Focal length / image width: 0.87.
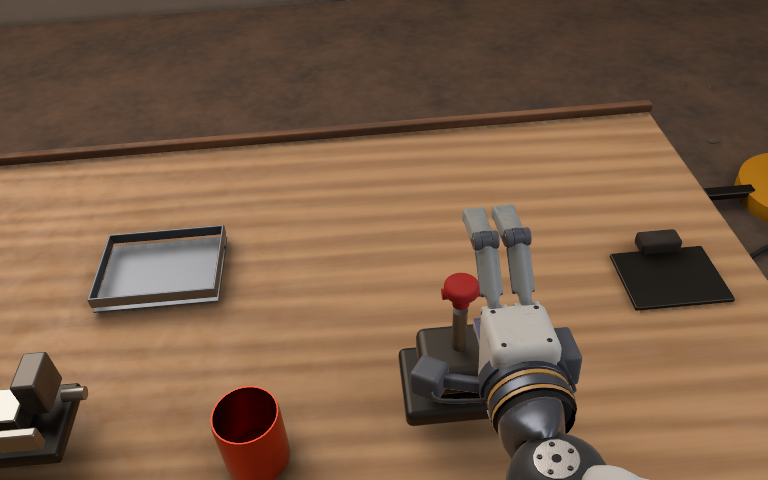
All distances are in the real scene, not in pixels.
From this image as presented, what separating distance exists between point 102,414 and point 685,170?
3.234 ft

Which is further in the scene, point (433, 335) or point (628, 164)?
point (628, 164)

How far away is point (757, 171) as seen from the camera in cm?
228.1

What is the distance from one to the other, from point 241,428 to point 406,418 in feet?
0.661

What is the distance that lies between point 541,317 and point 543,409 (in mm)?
82

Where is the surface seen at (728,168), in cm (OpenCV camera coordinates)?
(124.2, -25.8, 241.2)

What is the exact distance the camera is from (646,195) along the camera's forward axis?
43.55 inches

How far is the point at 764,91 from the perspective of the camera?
278.4 cm

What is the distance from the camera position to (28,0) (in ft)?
11.539

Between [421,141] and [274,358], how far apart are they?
541mm

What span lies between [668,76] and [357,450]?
2.651 metres

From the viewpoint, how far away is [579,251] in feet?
3.332

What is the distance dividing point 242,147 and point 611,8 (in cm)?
279.4

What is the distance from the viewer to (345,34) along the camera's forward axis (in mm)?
3348

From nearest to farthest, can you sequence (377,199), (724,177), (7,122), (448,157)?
(377,199), (448,157), (724,177), (7,122)

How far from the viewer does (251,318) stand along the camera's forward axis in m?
0.945

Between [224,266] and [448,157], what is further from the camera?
[448,157]

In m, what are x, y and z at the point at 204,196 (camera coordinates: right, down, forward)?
(-0.310, -0.075, 1.157)

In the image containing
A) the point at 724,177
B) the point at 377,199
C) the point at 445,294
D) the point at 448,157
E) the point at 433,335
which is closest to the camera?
the point at 445,294

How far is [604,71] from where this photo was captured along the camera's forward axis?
296.4 cm

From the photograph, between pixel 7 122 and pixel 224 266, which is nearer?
pixel 224 266

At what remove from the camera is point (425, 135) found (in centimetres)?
126.5

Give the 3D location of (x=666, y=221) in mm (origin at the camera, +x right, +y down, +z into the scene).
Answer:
(446, -29, 1057)
